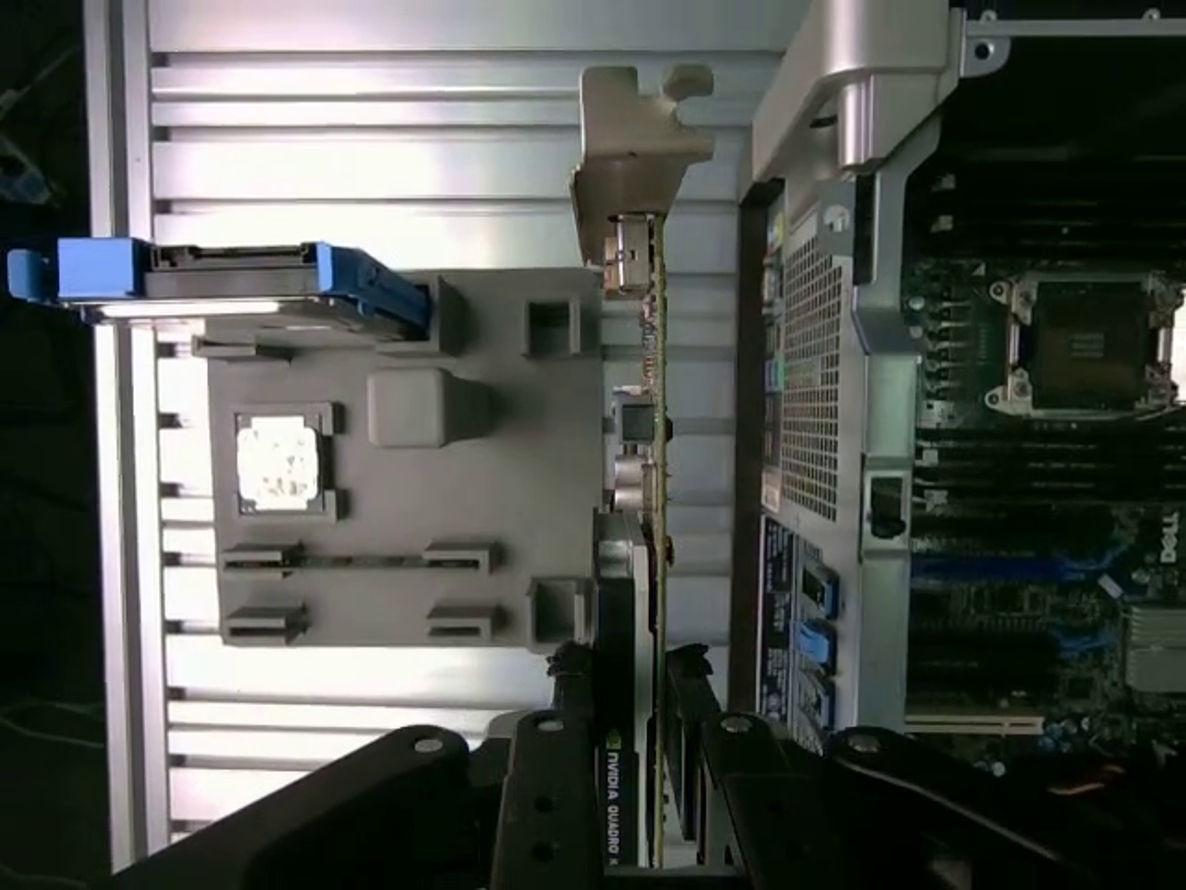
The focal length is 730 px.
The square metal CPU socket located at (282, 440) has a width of 0.050 metres.
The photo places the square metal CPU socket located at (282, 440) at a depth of 0.392 metres.
